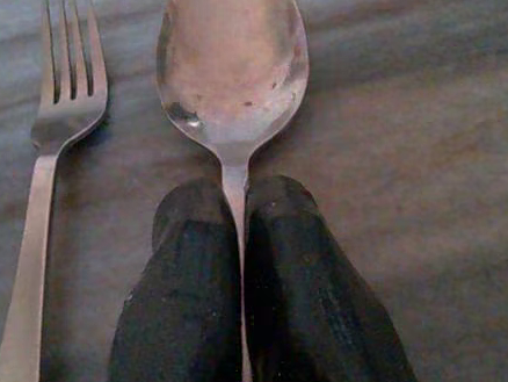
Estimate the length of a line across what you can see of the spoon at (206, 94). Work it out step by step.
Actual size ≈ 3.8 cm
Opposite edges: (157, 79), (288, 120)
Size in pixels = √((288 − 157)² + (120 − 79)²) = 137 px
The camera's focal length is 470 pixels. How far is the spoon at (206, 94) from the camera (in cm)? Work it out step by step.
Depth = focal length × actual size / size in pixels = 470 × 3.8 / 137 = 13.0 cm
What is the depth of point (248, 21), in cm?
12.5
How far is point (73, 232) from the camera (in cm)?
11.1
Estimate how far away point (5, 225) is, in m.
0.118
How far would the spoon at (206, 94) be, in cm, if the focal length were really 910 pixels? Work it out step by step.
Depth = focal length × actual size / size in pixels = 910 × 3.8 / 137 = 25.2 cm
